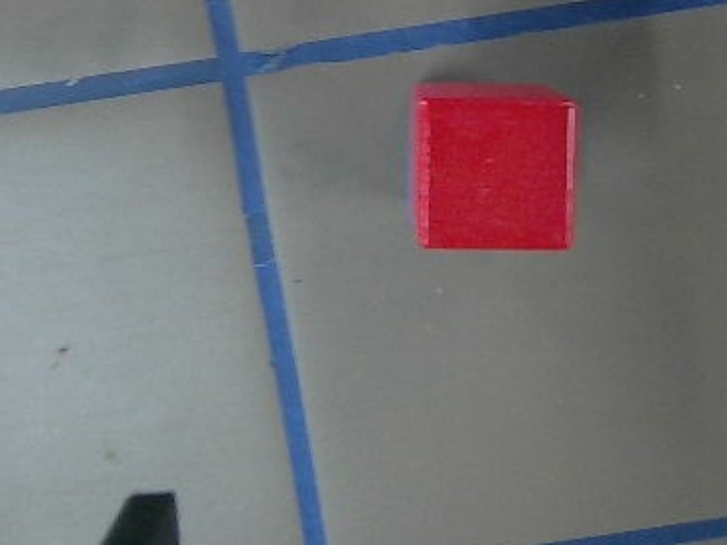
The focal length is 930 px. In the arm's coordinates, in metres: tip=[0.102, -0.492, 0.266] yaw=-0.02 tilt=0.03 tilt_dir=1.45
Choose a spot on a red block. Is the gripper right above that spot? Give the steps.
Red block: at (495, 147)
Where the gripper would land: (413, 250)
Error right in the picture ~ 0.029 m
Error up in the picture ~ 0.052 m
Picture right, in the arm's axes = (cos(yaw), sin(yaw)) = (cos(-0.02), sin(-0.02)) = (1.000, -0.020)
Picture up, in the arm's axes = (-sin(yaw), cos(yaw)) = (0.020, 1.000)
Move = error right * picture right + error up * picture up = 0.029 * (1.000, -0.020) + 0.052 * (0.020, 1.000) = (0.030, 0.051) m
Target = tip + move = (0.102, -0.492) + (0.030, 0.051) = (0.132, -0.441) m
Length of the move = sqrt(0.030**2 + 0.051**2) = 0.059 m
Lined up (within 0.02 m)? 0.059 >= 0.02, so no
